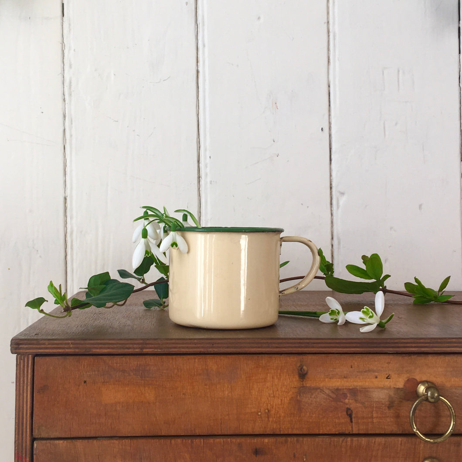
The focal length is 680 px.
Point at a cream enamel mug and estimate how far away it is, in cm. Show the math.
Position in the image: (229, 277)
Opposite edges: (168, 295), (317, 254)
Size in the image = sqrt((317 - 168)^2 + (295 - 254)^2) = 155 px
Real size ≈ 11.4 cm
Distance = focal length * real size / size in the image = 680 * 11.4 / 155 = 50.0 cm
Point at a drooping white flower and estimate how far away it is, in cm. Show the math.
Position in the image: (370, 315)
Opposite edges: (349, 322), (384, 306)
Size in the image = sqrt((384 - 349)^2 + (322 - 306)^2) = 38 px
Real size ≈ 2.9 cm
Distance = focal length * real size / size in the image = 680 * 2.9 / 38 = 51.9 cm
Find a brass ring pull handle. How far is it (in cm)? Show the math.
Position in the image: (431, 398)
Opposite edges: (424, 380), (438, 442)
Size in the image = sqrt((438 - 424)^2 + (442 - 380)^2) = 64 px
Real size ≈ 4.4 cm
Distance = focal length * real size / size in the image = 680 * 4.4 / 64 = 46.8 cm
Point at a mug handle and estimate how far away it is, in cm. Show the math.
Position in the image: (311, 269)
Opposite edges: (300, 290), (305, 237)
Size in the image = sqrt((305 - 300)^2 + (290 - 237)^2) = 53 px
Real size ≈ 4.2 cm
Distance = focal length * real size / size in the image = 680 * 4.2 / 53 = 53.9 cm
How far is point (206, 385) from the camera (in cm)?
47.3
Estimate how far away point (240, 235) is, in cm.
50.1
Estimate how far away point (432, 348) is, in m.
0.475
